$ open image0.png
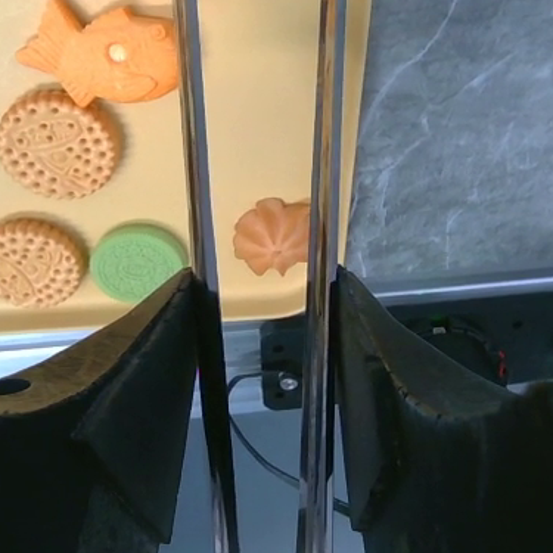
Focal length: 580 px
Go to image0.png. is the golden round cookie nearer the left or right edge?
left
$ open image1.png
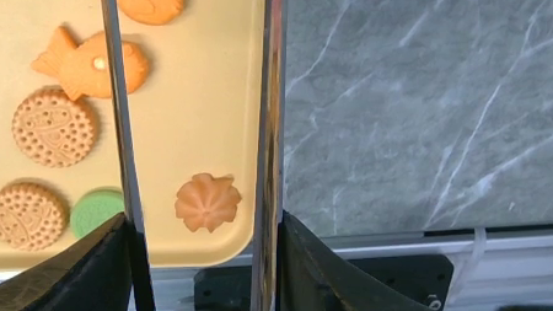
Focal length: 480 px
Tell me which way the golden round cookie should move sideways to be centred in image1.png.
right
